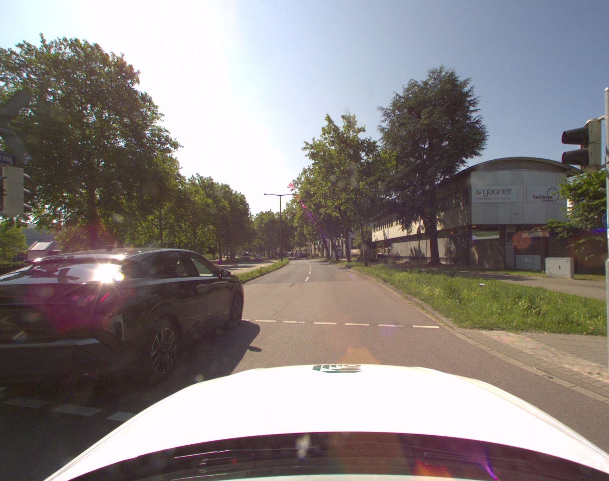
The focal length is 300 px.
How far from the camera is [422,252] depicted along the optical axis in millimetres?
37683

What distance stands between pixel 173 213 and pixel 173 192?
932cm

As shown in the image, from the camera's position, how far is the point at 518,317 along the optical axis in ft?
17.8

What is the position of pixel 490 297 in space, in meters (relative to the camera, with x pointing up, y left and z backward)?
(-1.51, -4.95, -7.41)

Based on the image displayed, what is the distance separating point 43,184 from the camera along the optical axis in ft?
68.4

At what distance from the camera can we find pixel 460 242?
27.9 meters

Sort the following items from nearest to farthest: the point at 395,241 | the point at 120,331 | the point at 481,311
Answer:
the point at 120,331
the point at 481,311
the point at 395,241

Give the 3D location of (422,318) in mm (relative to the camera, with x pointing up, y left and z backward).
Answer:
(-1682, -2605, -6246)

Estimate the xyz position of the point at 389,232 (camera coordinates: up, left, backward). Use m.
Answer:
(1.44, -15.33, -52.26)

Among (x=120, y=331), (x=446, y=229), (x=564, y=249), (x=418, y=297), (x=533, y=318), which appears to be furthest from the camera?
(x=446, y=229)

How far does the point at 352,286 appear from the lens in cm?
1236

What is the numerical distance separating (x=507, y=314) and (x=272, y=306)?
19.5ft

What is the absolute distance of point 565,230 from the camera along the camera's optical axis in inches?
604

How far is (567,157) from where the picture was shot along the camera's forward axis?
3470mm

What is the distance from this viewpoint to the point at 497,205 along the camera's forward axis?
81.3 ft

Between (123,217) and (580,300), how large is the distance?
35.9 metres

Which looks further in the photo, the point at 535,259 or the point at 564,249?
the point at 535,259

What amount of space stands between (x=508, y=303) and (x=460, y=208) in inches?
930

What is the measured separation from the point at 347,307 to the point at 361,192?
16522mm

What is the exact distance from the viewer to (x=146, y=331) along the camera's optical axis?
11.3 feet

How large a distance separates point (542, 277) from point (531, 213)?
13.6 meters

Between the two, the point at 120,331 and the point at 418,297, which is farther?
the point at 418,297

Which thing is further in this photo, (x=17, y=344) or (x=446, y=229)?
(x=446, y=229)
